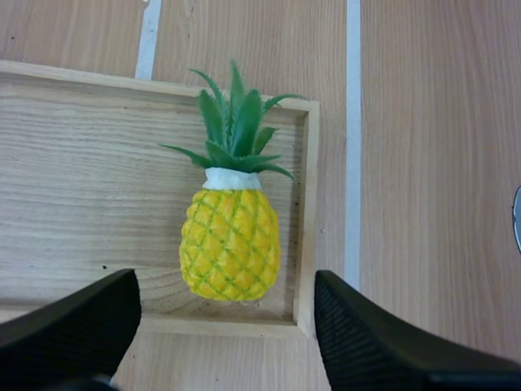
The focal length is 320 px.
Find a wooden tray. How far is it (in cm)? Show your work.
Pixel: (94, 199)
Edge pixels: (148, 330), (162, 82)
Size in pixels = √((162 - 148)² + (330 - 82)²) = 248 px
Physical size ≈ 15.8 cm
Distance from the camera = focal length × physical size / size in pixels = 320 × 15.8 / 248 = 20.4 cm
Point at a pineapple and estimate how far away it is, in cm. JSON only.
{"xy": [230, 246], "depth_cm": 15.9}
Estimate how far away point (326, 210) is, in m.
0.236
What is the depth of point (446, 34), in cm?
27.3
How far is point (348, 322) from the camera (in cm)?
8.3
